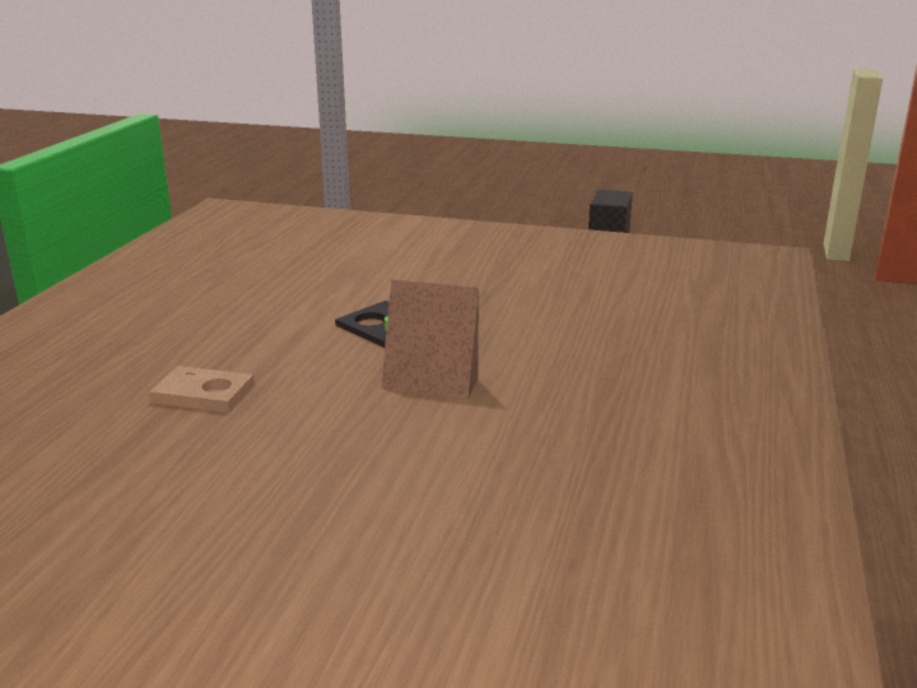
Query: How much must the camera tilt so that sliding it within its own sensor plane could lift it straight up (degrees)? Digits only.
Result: 25
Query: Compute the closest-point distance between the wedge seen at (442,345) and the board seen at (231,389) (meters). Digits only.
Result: 0.152
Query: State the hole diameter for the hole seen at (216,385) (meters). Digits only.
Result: 0.034
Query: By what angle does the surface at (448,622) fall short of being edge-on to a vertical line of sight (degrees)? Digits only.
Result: 90
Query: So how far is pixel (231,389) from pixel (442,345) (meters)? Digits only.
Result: 0.248
